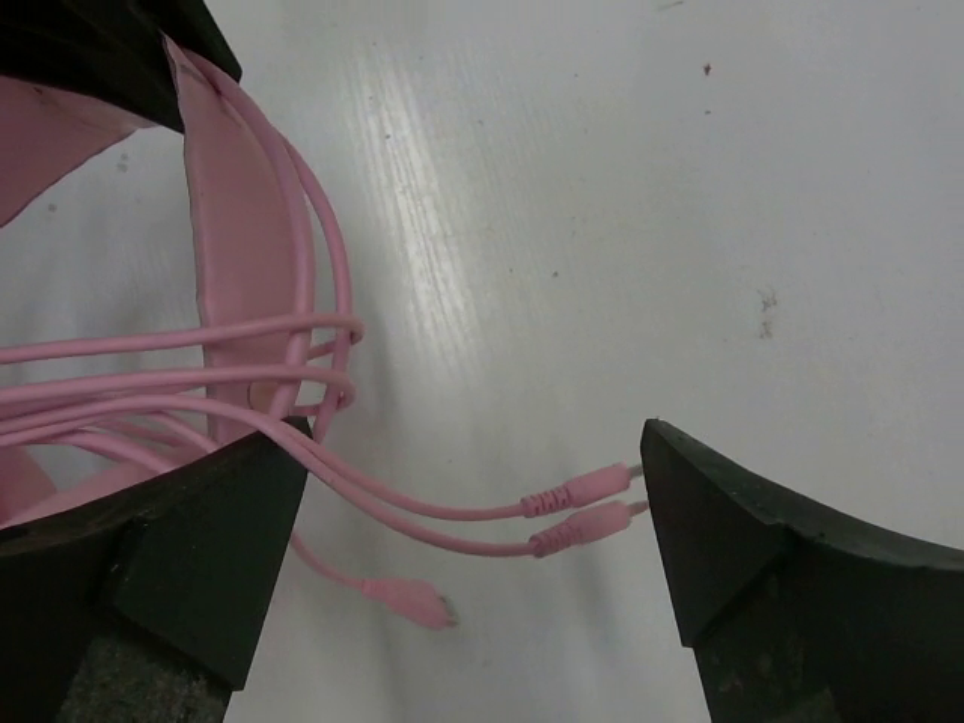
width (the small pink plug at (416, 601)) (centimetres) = 1.9
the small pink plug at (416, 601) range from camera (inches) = 11.5
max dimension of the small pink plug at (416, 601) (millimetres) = 45
